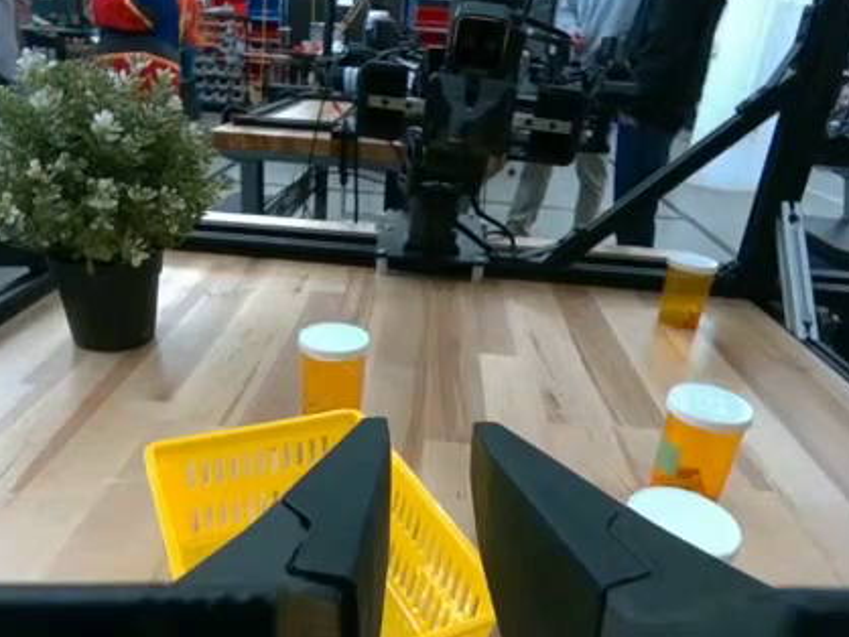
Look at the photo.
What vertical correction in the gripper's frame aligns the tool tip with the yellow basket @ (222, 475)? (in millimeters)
down by 117 millimeters
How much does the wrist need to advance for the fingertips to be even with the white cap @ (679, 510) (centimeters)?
13.9 centimeters
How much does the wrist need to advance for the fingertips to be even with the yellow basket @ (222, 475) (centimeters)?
18.6 centimeters
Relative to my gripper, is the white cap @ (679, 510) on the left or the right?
right
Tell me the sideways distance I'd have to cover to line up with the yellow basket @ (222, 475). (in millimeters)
left by 88 millimeters
